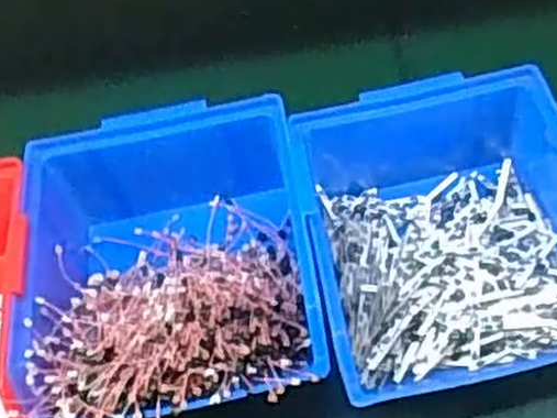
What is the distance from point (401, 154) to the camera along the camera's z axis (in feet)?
1.372

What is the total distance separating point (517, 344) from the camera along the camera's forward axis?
1.094 ft

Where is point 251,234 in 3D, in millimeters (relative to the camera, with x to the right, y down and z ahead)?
(-13, 13, 411)

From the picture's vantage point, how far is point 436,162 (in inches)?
16.66

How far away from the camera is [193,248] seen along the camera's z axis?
0.386m

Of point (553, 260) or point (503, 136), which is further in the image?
point (503, 136)

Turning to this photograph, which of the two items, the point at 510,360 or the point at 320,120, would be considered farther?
the point at 320,120

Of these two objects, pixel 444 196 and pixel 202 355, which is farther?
pixel 444 196

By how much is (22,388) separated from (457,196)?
0.711 ft

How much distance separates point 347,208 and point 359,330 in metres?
0.076

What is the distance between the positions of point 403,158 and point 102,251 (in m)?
0.158

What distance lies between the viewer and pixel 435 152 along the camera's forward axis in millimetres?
420

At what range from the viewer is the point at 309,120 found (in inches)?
14.88

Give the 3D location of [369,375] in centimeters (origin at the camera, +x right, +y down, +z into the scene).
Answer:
(3.7, 6.8, 33.3)

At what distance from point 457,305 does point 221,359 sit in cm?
10.4

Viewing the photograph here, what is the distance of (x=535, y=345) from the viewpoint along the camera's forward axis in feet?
1.081

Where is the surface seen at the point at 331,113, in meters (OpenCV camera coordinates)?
(0.024, -0.044, 0.381)

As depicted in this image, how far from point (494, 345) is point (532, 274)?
1.58 inches

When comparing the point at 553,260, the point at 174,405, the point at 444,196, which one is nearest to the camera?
the point at 174,405

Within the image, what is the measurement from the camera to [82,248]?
1.388ft

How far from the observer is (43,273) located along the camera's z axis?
0.358 metres

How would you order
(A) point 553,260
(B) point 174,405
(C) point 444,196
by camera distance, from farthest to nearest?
(C) point 444,196 → (A) point 553,260 → (B) point 174,405

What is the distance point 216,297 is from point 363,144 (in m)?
0.112
